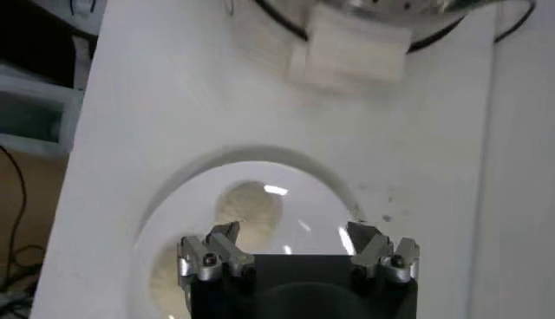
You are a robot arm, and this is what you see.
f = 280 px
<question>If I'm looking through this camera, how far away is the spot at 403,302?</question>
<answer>13.3 cm.</answer>
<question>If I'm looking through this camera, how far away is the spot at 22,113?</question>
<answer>82.7 cm.</answer>
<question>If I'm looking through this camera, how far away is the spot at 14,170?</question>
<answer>90.9 cm.</answer>
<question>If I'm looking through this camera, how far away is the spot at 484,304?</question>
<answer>42.1 cm.</answer>
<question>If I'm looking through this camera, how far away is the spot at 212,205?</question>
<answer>37.6 cm.</answer>
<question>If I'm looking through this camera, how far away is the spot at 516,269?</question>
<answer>38.5 cm.</answer>
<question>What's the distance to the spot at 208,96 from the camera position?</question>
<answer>39.6 cm.</answer>
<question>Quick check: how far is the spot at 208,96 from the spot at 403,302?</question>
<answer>34.4 cm.</answer>
